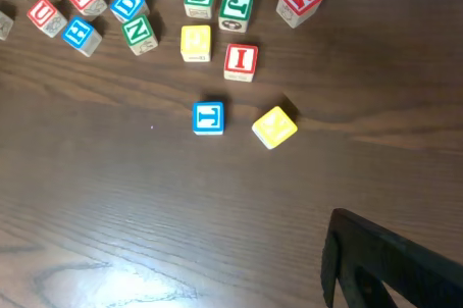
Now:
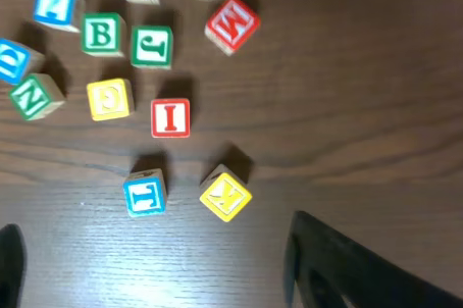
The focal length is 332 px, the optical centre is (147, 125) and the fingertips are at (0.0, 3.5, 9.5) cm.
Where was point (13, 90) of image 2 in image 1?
[126, 24]
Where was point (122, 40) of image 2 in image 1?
[213, 3]
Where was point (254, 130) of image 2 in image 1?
[304, 87]
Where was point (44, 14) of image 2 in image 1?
out of view
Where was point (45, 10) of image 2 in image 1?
out of view
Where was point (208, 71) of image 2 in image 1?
[274, 39]
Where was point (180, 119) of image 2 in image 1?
[248, 61]
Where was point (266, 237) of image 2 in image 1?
[303, 177]
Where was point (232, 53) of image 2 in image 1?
[295, 27]
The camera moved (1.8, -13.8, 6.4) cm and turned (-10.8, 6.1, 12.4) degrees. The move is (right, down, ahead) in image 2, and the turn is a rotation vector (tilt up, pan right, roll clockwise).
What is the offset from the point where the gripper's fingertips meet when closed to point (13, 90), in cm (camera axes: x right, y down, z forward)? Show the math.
Match in image 1: (126, 24)
Lens distortion: small
With the camera's turn undone = (126, 24) rotated by (10.8, -6.1, -12.4) degrees = (57, -40)
Parallax in y = -40 − 90 = -130 px
Pixels from centre = -40 − 125 = -165 px
Depth = (focal length × move down − pixels from centre × move ahead) ÷ parallax = (332 × (-13.8) − (-165) × 6.4) ÷ (-130) = (-4581.6 − (-1056)) ÷ (-130) = -3525.6 ÷ (-130) = 27.1 cm
Right of the camera = (x − centre x) × depth ÷ focal length = (13 − 147) × 27.1 ÷ 332 = -10.9 cm
Down from the camera = (y − centre y) × depth ÷ focal length = (90 − 125) × 27.1 ÷ 332 = -2.9 cm
From the fingertips = (right, down, depth) − fingertips = (-10.9, -2.9, 27.1) − (0.0, 3.5, 9.5) = (-10.9, -6.4, 17.6) cm
Is that point where the fingertips would close? no
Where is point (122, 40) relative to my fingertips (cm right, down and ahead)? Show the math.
Match in image 1: (213, 3)
Lens distortion: small
With the camera's turn undone = (213, 3) rotated by (10.8, -6.1, -12.4) degrees = (145, -81)
Parallax in y = -81 − 40 = -121 px
Pixels from centre = -81 − 125 = -206 px
Depth = (focal length × move down − pixels from centre × move ahead) ÷ parallax = (332 × (-13.8) − (-206) × 6.4) ÷ (-121) = (-4581.6 − (-1318.4)) ÷ (-121) = -3263.2 ÷ (-121) = 27.0 cm
Right of the camera = (x − centre x) × depth ÷ focal length = (122 − 147) × 27.0 ÷ 332 = -2.0 cm
Down from the camera = (y − centre y) × depth ÷ focal length = (40 − 125) × 27.0 ÷ 332 = -6.9 cm
From the fingertips = (right, down, depth) − fingertips = (-2.0, -6.9, 27.0) − (0.0, 3.5, 9.5) = (-2.0, -10.4, 17.5) cm
Is that point where the fingertips would close? no
